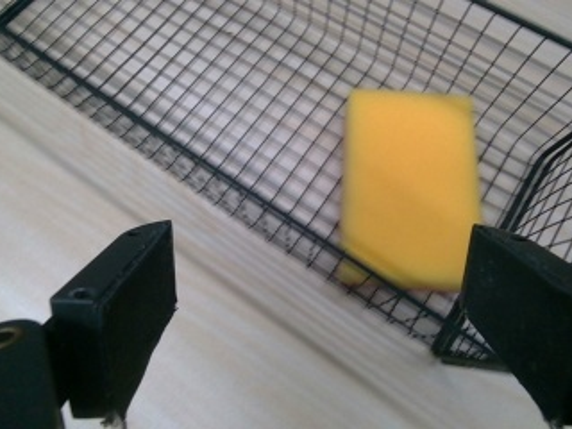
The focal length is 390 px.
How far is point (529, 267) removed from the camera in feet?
0.24

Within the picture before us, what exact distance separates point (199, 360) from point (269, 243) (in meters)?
0.07

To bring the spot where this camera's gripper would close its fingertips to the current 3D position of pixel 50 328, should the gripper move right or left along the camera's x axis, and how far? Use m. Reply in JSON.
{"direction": "left", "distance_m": 0.044}

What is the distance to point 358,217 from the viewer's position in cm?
19.8

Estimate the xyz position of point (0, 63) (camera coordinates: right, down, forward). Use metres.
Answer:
(-0.200, -0.106, 0.267)

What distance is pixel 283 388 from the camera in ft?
0.67

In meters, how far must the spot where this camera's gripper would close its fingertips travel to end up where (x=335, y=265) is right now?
0.12

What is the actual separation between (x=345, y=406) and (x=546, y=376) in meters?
0.15

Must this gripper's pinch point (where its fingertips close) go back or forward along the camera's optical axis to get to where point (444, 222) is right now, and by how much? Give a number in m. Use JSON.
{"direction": "forward", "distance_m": 0.084}

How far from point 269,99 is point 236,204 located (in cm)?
7.6

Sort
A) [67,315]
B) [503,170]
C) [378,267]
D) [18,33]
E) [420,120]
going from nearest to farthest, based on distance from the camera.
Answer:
1. [67,315]
2. [378,267]
3. [420,120]
4. [503,170]
5. [18,33]

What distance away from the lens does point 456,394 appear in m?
0.20

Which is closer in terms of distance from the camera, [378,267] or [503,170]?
[378,267]

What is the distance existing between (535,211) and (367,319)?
0.12 metres

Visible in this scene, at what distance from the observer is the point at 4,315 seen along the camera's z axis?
0.705 feet

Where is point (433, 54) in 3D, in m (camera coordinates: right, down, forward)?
(0.101, -0.110, 0.267)

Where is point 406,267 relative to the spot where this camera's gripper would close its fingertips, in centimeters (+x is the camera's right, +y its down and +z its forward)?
(5.2, 1.9, 7.7)

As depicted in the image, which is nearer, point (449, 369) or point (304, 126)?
point (449, 369)

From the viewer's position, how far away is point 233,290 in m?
0.22

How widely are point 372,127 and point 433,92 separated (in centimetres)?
7.7

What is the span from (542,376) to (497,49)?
26.7 centimetres

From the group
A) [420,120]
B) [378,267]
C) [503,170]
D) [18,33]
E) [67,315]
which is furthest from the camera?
[18,33]

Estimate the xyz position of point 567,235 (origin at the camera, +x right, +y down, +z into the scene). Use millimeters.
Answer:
(164, 12, 227)

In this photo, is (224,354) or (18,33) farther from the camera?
(18,33)

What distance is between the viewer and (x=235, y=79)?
262mm

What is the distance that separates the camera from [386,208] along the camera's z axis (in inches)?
7.85

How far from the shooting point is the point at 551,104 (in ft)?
0.84
